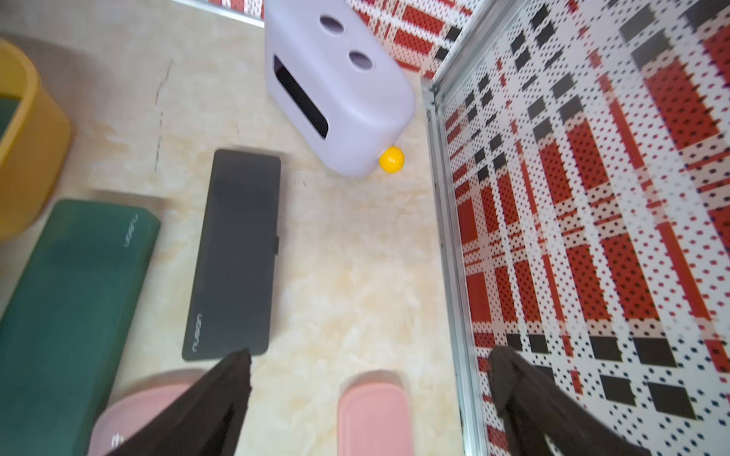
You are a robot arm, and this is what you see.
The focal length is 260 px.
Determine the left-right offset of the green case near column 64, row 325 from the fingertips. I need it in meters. 0.237 m to the left
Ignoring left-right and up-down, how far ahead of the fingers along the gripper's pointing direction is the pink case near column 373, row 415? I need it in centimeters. About 9.1 cm
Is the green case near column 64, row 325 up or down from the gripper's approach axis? Down
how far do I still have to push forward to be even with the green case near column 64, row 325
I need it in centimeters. About 8.1 cm
